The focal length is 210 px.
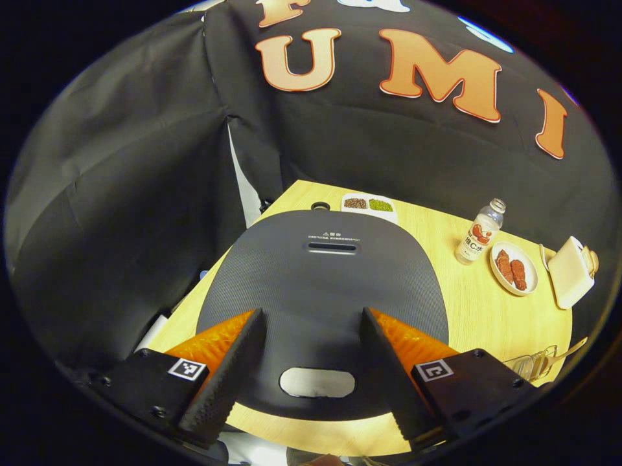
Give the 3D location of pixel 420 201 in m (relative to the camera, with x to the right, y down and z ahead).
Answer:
(0.347, -0.114, 0.585)

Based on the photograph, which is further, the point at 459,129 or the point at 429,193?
the point at 429,193

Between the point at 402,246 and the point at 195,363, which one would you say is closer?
the point at 195,363

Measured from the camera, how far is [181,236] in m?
0.75

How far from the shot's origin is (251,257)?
194 millimetres

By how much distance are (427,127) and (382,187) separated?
0.27m

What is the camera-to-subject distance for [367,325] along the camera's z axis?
13.1 centimetres

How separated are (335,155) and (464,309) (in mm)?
607

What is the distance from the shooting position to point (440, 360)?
0.07m

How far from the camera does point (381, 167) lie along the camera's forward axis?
0.58m

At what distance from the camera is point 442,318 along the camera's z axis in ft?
0.47

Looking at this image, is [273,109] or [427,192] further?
[273,109]

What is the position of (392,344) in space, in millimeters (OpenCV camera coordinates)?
(46, 73, 96)

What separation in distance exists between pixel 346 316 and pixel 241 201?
110.8 cm

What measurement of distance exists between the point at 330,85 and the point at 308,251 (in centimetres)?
58.8

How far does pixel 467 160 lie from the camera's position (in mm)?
417

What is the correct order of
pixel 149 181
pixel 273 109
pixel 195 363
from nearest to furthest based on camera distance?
pixel 195 363
pixel 149 181
pixel 273 109

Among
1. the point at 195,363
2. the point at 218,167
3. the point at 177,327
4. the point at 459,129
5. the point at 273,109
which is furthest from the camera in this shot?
the point at 218,167

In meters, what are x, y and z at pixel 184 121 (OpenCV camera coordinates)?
(-0.459, -0.461, 0.544)

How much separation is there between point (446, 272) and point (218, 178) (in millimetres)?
955

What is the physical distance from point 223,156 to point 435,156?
2.757 ft

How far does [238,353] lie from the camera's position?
0.289 ft

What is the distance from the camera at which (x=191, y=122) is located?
1.882 feet
